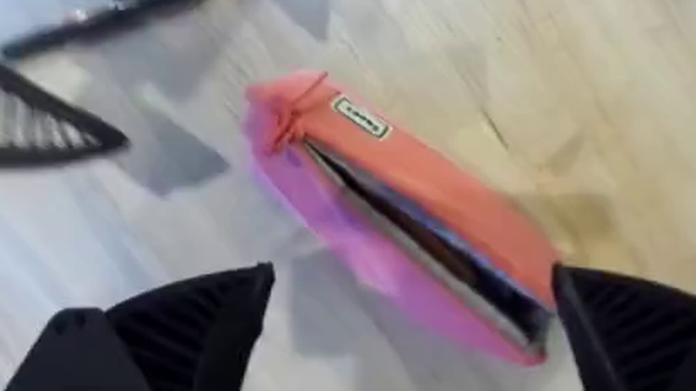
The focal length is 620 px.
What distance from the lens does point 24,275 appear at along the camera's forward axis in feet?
1.363

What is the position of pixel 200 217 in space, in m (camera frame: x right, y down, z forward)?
(-0.094, 0.015, 0.409)

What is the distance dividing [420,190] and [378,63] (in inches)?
4.78

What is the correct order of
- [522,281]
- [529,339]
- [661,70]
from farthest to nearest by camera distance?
[661,70] → [529,339] → [522,281]

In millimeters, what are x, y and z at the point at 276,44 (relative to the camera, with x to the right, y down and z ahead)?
(-44, -96, 406)

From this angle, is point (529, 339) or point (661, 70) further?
point (661, 70)

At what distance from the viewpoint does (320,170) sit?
1.030ft

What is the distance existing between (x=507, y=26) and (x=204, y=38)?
7.61 inches

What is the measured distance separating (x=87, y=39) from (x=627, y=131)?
1.150ft

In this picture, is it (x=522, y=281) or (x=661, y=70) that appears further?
(x=661, y=70)

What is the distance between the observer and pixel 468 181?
0.363 meters

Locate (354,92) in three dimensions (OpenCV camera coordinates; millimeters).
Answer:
(5, -66, 403)

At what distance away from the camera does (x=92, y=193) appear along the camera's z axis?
1.354 feet

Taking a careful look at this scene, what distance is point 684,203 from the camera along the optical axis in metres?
0.393

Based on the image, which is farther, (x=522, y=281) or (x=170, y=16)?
(x=170, y=16)

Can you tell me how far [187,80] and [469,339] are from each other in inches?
9.41

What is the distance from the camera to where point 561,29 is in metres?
0.395

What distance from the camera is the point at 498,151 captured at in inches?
15.69

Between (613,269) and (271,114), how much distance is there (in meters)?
0.245

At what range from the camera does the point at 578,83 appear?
39.5 cm

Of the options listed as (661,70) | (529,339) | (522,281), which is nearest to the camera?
(522,281)

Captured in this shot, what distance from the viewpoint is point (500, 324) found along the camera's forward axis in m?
0.325

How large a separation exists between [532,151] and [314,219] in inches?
5.95
